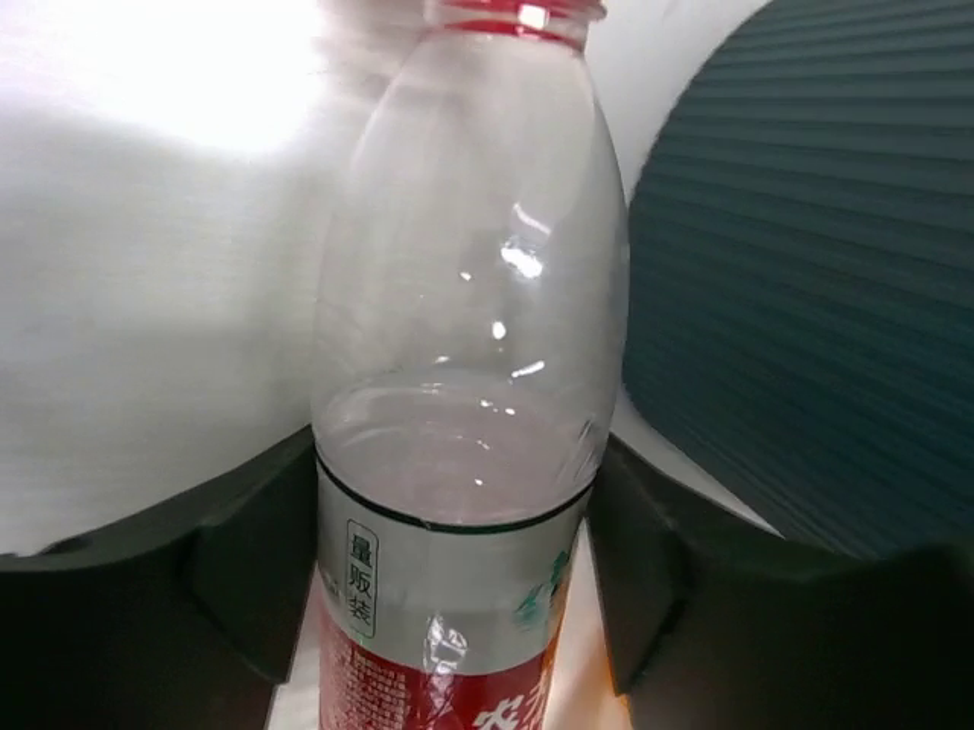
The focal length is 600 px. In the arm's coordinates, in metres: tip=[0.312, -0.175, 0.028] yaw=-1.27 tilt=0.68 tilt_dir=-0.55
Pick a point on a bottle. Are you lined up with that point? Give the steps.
Bottle: at (423, 607)
Where the gripper would land if it went straight down: (454, 437)
Gap right in the picture ~ -0.029 m
Gap up in the picture ~ -0.003 m
Picture right, in the arm's axes = (cos(yaw), sin(yaw)) = (cos(-1.27), sin(-1.27)) = (0.296, -0.955)
Picture up, in the arm's axes = (-sin(yaw), cos(yaw)) = (0.955, 0.296)
Move = gap right * picture right + gap up * picture up = -0.029 * (0.296, -0.955) + (-0.003) * (0.955, 0.296) = (-0.011, 0.027) m
Goal = tip + move = (0.312, -0.175) + (-0.011, 0.027) = (0.301, -0.148) m
Length of the move = sqrt((-0.011)**2 + 0.027**2) = 0.029 m
Lined up (within 0.02 m)? 0.029 >= 0.02, so no
